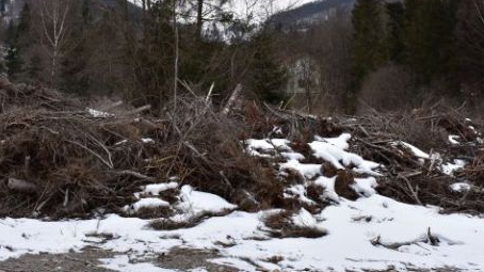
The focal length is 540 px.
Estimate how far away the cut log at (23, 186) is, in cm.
682.0
